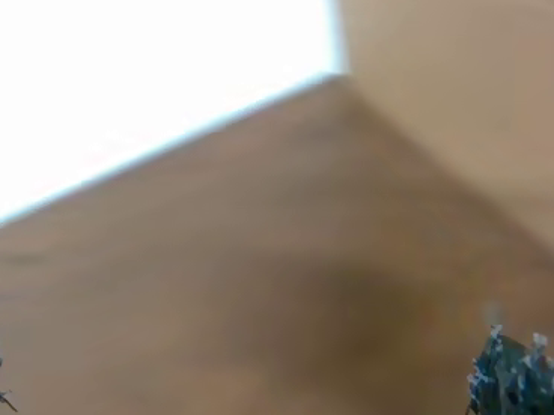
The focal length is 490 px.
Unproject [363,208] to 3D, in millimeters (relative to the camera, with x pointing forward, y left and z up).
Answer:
(416, -70, -1)

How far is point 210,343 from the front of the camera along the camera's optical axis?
0.352 meters

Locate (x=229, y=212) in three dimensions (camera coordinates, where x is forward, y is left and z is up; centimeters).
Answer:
(44.2, 4.4, -0.5)

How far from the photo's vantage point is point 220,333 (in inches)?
14.06

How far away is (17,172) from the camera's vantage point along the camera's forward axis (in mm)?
469

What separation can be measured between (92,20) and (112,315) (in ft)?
0.844

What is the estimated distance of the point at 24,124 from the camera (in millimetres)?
443

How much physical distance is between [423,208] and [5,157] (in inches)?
15.34

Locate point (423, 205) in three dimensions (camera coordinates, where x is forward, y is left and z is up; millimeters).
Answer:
(407, -116, 2)

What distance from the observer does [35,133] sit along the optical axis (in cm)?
45.2

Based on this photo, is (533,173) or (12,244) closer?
(533,173)

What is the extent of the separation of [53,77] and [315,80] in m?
0.283

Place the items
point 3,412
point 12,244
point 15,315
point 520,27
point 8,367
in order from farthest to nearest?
point 12,244 → point 15,315 → point 8,367 → point 3,412 → point 520,27

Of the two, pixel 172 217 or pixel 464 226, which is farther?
pixel 172 217

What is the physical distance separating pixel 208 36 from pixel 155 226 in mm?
192

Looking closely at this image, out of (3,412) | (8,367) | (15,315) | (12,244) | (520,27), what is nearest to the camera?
(520,27)

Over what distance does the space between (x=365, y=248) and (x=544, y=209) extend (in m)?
0.126

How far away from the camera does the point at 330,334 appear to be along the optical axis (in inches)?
13.48

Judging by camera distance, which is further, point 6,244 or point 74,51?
point 6,244

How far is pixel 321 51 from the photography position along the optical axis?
0.545 metres

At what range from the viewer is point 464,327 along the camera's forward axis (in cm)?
33.1

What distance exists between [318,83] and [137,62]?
0.205 meters

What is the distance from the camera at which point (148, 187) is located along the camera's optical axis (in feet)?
1.595
